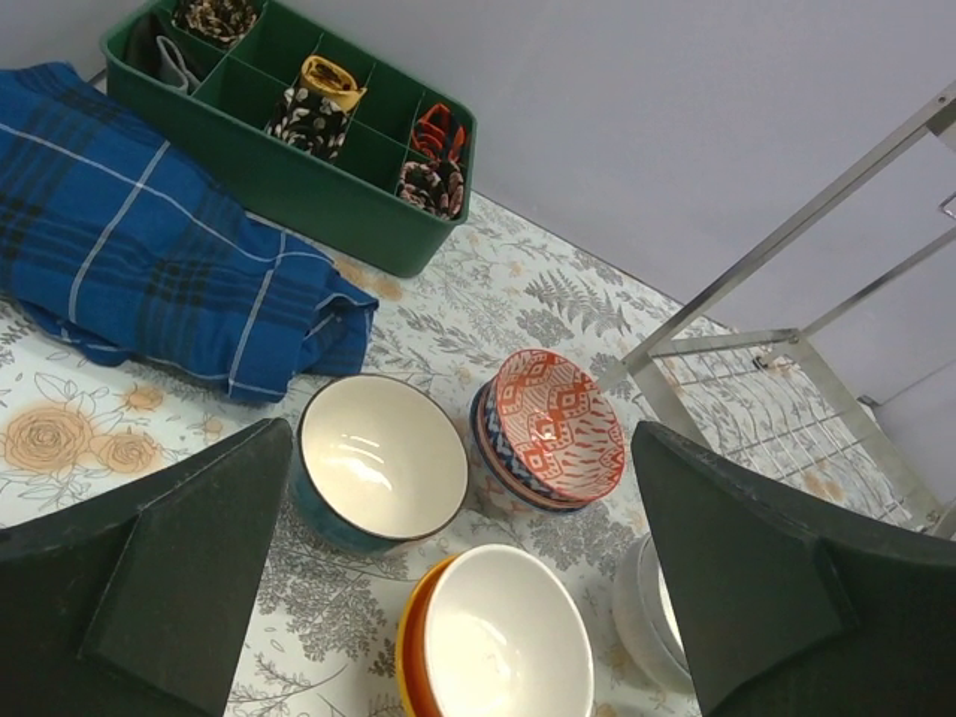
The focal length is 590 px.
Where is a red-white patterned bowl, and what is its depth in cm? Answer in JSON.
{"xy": [559, 424], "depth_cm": 46.8}
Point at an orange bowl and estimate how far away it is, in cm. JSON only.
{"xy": [410, 650], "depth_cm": 30.2}
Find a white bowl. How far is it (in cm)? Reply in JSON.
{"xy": [646, 620], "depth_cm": 38.2}
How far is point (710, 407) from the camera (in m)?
0.699
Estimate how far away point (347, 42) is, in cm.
60.5
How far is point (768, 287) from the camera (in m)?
0.833
